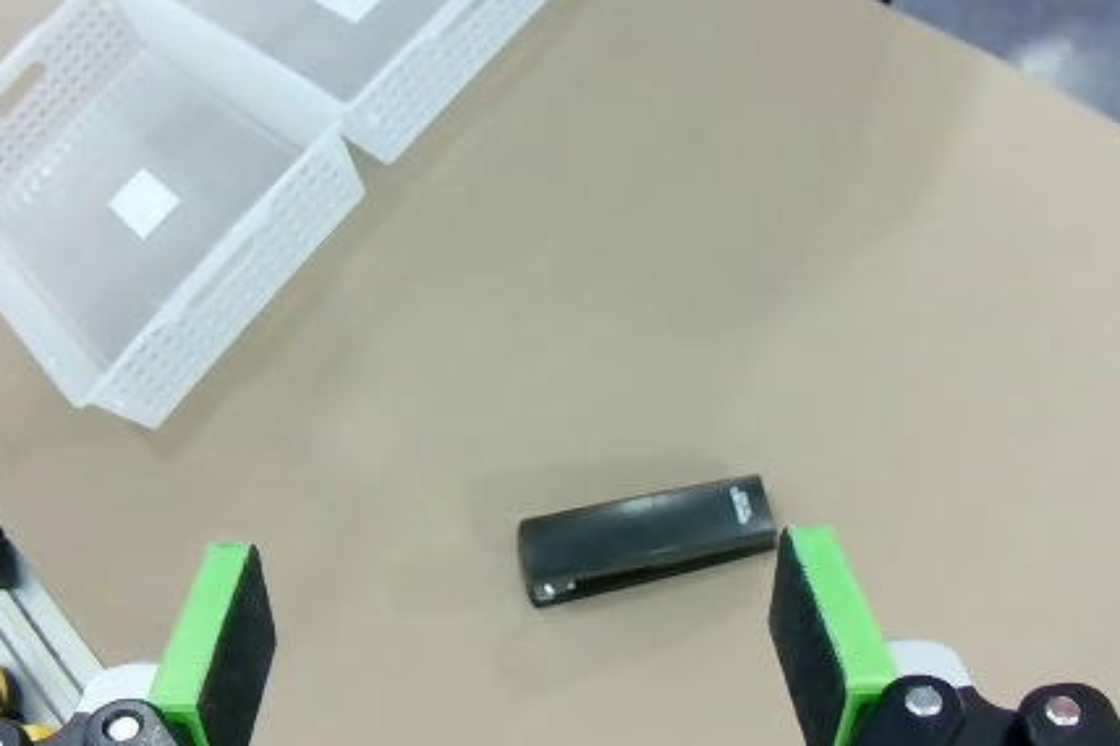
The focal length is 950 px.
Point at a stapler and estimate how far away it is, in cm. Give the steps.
Position in the image: (652, 537)
Opposite edges: (519, 566), (770, 516)
Size in the image = √((770 − 519)² + (566 − 516)²) = 256 px
Physical size ≈ 11.3 cm
Distance = focal length × physical size / size in the image = 950 × 11.3 / 256 = 41.9 cm
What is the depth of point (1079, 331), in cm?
43.1
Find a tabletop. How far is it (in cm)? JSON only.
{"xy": [846, 244], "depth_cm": 48.5}
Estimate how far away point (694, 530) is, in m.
0.402
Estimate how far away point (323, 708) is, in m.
0.439
